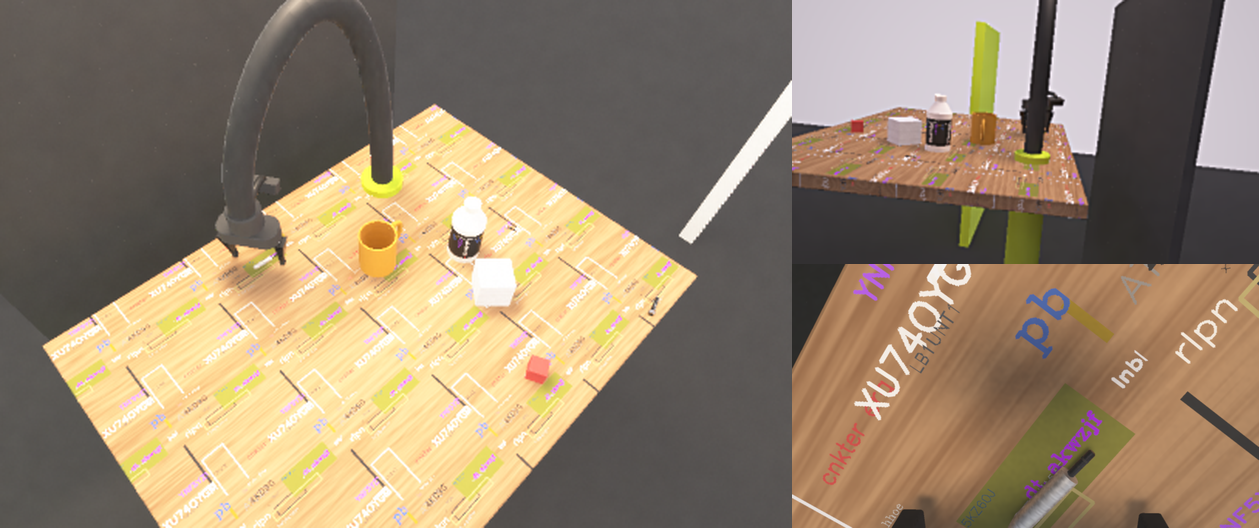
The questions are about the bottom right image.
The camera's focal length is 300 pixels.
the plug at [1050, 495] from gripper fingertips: 0.5 inches
